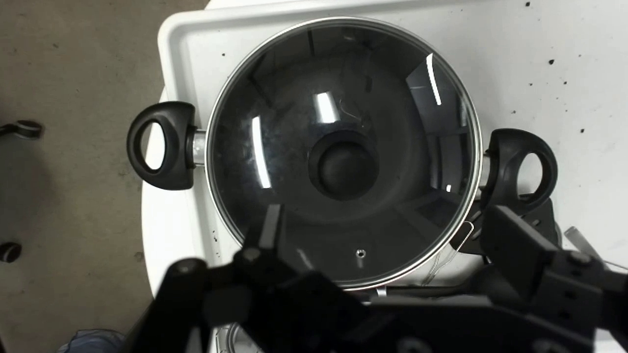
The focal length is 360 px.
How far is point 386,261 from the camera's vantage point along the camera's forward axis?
1.188ft

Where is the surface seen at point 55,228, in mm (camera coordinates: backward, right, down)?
(-1191, -857, 171)

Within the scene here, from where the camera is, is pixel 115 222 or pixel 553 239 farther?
pixel 115 222

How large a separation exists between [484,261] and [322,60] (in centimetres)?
33.2

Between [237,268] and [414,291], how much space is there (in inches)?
15.21

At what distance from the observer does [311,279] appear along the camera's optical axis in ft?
0.318

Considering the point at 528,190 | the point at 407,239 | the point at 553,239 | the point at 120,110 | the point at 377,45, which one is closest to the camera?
the point at 377,45

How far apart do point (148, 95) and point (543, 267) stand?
1189mm

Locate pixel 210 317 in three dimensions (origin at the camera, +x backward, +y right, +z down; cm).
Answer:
(-10.6, -3.0, 4.1)

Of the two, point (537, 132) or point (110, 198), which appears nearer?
point (537, 132)

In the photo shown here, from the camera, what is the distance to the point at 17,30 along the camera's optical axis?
107.8 centimetres

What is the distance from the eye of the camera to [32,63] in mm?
1094

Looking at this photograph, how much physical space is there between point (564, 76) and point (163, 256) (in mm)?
543

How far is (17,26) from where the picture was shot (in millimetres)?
1077

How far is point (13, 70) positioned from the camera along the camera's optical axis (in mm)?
1097

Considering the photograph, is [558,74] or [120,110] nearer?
[558,74]

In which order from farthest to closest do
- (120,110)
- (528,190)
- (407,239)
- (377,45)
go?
(120,110), (528,190), (407,239), (377,45)

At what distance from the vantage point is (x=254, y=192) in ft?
1.137

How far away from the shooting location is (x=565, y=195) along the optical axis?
44.8cm

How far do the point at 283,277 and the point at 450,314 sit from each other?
0.149 feet

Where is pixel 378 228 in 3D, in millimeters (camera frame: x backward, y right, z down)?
(-368, 65, 52)

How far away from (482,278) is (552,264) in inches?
14.65

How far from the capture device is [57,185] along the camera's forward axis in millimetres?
1162
